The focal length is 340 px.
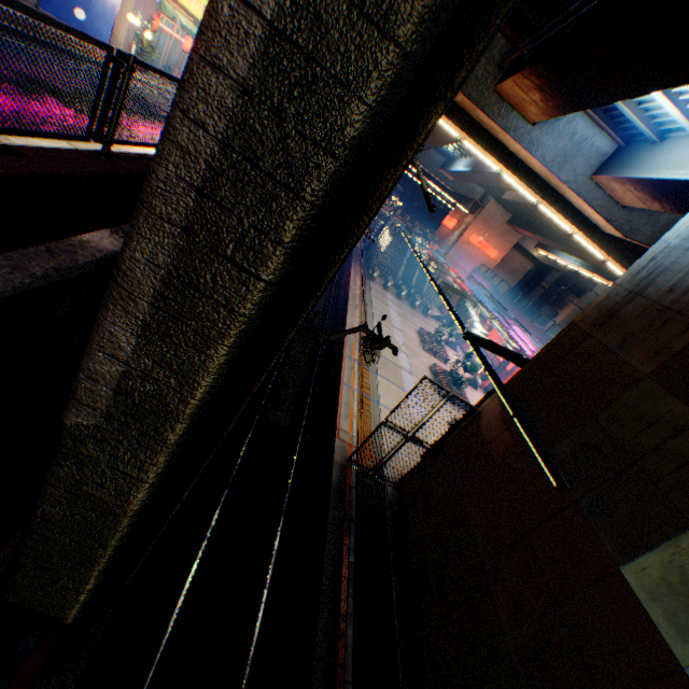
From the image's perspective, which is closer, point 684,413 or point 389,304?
point 684,413

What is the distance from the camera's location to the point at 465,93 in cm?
1313

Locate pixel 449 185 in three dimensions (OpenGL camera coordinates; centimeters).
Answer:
(1322, 1999, -4338)

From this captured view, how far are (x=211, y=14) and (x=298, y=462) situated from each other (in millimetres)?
13673

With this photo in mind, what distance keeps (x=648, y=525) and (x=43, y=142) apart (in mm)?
13322

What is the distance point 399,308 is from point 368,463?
25.2 m

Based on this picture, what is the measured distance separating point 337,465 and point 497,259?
42894 millimetres

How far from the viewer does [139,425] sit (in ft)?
13.0

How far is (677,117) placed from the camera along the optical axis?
10.1m

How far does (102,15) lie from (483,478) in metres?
25.9

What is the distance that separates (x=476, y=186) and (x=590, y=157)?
107ft

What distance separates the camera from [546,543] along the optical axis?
801 centimetres

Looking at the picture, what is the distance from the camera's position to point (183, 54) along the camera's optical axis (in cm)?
2280

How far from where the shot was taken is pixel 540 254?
4672 centimetres

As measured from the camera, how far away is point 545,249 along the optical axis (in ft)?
143

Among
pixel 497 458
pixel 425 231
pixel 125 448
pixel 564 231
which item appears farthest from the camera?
pixel 425 231

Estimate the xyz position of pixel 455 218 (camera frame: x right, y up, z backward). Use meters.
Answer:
(16.77, 19.04, -51.84)

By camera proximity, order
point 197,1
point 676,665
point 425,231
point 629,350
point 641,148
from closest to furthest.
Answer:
point 676,665 < point 629,350 < point 641,148 < point 197,1 < point 425,231

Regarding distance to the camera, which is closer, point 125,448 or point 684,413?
point 125,448

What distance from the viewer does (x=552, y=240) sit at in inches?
1328

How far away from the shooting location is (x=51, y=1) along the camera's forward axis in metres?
15.2

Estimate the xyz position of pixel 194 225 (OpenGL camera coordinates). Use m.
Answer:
(-1.27, 1.00, -2.90)

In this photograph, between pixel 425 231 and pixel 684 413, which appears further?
pixel 425 231
